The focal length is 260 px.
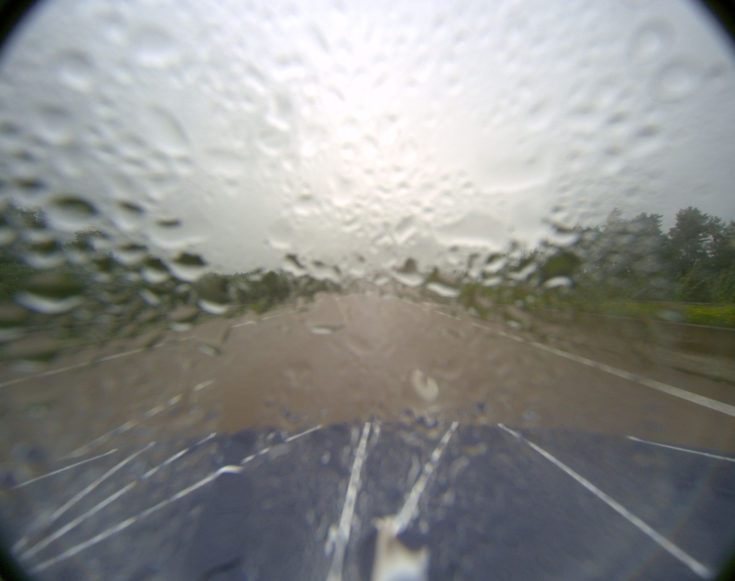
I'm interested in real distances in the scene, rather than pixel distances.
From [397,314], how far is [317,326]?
6753 mm

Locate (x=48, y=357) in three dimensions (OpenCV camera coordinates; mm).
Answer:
(-9425, 1883, 7594)

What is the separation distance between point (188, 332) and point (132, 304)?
42.5 metres

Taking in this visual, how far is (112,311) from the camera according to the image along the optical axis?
40562 mm

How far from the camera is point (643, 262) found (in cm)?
4977

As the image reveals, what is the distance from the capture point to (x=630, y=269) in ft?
169

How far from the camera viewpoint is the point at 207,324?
1495 cm

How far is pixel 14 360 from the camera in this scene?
7.01m

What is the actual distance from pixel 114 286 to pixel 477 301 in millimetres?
53065

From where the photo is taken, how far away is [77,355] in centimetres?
786

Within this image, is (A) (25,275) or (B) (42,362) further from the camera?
(A) (25,275)

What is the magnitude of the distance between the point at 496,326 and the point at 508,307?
0.97 m

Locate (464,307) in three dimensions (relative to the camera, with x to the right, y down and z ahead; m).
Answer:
(5.76, 0.85, 15.63)

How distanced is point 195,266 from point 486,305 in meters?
54.7

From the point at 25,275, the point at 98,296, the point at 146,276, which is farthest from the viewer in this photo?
the point at 146,276

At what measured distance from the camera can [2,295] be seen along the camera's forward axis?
86.7 ft

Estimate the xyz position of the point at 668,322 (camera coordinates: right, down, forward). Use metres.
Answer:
(5.69, 0.55, 4.90)

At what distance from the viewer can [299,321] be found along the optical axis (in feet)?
48.2

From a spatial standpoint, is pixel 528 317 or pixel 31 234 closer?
pixel 528 317

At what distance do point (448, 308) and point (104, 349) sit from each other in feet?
58.0

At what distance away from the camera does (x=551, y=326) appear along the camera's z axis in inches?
305

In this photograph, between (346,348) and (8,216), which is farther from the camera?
(8,216)

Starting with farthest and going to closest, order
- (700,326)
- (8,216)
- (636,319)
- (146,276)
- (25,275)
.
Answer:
(8,216)
(146,276)
(25,275)
(636,319)
(700,326)
